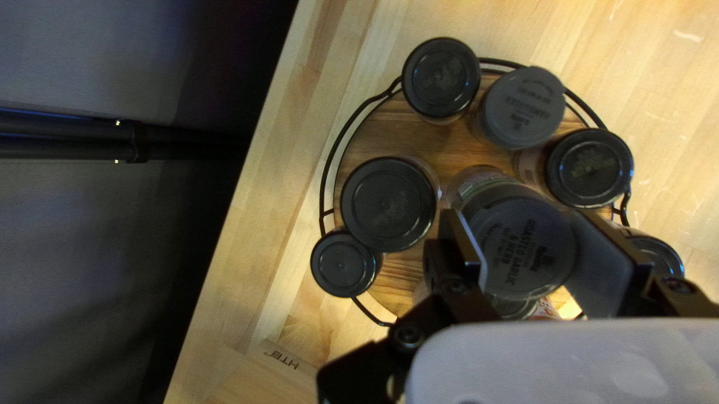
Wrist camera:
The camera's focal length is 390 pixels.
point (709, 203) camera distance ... 31.7 cm.
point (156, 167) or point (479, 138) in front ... Point (479, 138).
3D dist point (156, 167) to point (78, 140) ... 12.0 cm.
